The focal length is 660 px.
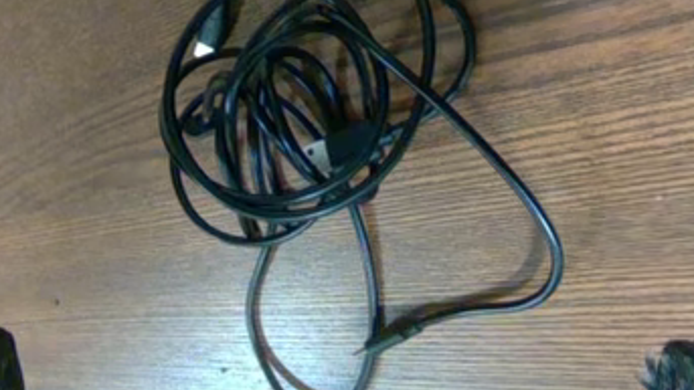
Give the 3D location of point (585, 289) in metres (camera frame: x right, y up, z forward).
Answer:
(0.071, -0.028, 0.199)

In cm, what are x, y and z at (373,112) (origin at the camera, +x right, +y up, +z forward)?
(0.9, 2.7, 21.4)

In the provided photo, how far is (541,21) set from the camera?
184 mm

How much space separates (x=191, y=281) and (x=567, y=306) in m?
0.17

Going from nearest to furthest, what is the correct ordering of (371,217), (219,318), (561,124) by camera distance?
(561,124) → (371,217) → (219,318)

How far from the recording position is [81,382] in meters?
0.37

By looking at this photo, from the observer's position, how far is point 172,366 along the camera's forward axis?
0.32 m

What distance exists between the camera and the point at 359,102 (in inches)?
8.71

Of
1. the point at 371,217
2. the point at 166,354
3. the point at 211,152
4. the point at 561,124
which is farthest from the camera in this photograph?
the point at 166,354

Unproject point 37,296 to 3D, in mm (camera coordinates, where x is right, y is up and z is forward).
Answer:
(-173, -56, 371)

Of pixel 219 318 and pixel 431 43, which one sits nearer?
pixel 431 43

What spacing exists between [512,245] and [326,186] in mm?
61

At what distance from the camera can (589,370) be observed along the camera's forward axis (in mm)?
206

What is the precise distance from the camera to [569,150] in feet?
0.62

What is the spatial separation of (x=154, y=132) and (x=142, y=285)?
79mm

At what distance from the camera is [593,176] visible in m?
0.19

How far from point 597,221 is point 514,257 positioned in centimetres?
2.9

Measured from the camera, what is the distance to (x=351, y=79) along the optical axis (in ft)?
0.73

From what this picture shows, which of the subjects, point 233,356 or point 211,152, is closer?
point 211,152

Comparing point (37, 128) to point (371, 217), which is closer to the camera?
point (371, 217)

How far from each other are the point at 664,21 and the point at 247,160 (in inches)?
6.05

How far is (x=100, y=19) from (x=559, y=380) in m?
0.23

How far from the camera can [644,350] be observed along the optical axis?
0.639ft
